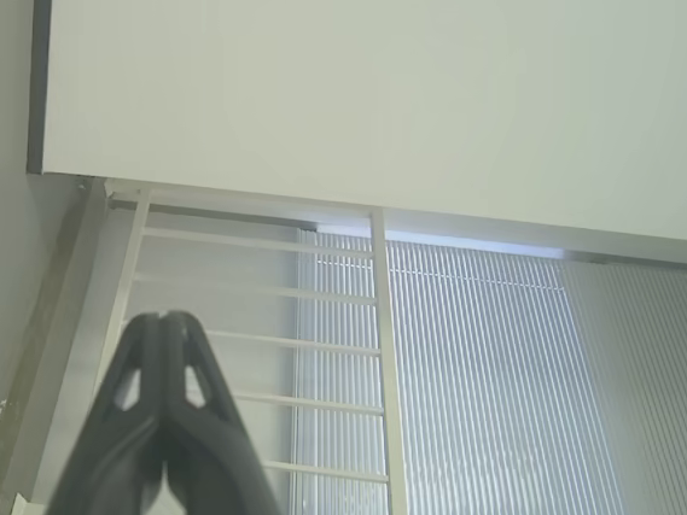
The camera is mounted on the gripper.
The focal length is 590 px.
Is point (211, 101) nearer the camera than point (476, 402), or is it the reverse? Point (211, 101).
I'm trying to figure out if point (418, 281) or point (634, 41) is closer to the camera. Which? Point (634, 41).
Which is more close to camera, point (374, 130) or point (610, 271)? Point (374, 130).
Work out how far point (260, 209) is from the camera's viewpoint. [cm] 160 centimetres.
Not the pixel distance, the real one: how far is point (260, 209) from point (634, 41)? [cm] 88 centimetres.
